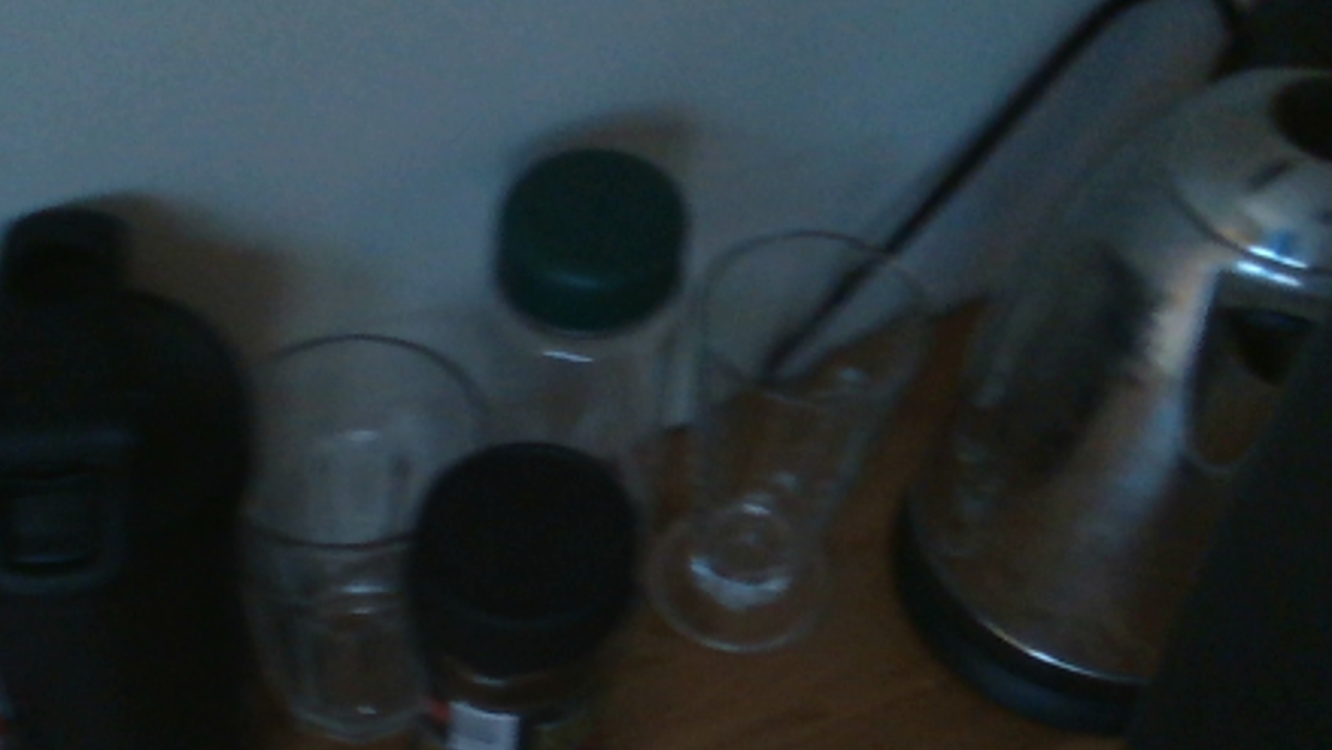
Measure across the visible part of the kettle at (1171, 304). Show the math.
Real size ~ 23.5 cm
Endpoints: (970, 678), (1300, 67)
Size in the image = sqrt((1300 - 970)**2 + (678 - 67)**2) = 694 px
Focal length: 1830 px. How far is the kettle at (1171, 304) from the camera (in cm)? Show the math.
Distance from the camera = focal length * real size / size in the image = 1830 * 23.5 / 694 = 62.0 cm
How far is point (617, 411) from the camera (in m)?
0.61
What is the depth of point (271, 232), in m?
0.57
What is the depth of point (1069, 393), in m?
0.59
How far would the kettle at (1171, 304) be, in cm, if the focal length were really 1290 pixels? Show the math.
Distance from the camera = focal length * real size / size in the image = 1290 * 23.5 / 694 = 43.7 cm
